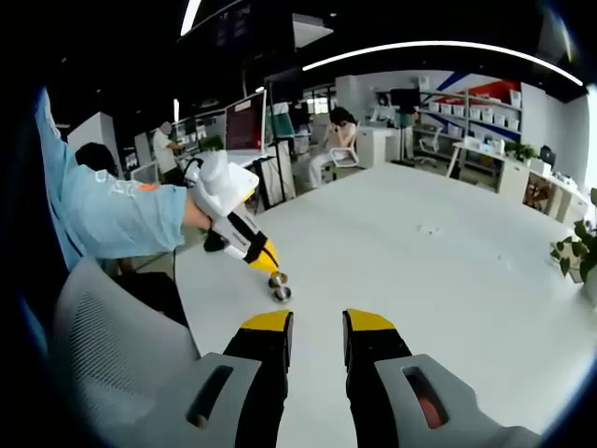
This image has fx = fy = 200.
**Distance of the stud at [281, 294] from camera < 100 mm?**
no

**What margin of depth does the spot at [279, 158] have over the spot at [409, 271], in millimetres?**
1661

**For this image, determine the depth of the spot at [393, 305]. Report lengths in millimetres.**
308

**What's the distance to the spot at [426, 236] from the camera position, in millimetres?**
464

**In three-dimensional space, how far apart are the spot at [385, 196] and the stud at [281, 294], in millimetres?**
537

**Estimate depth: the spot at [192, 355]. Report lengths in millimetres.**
244

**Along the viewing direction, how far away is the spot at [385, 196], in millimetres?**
695

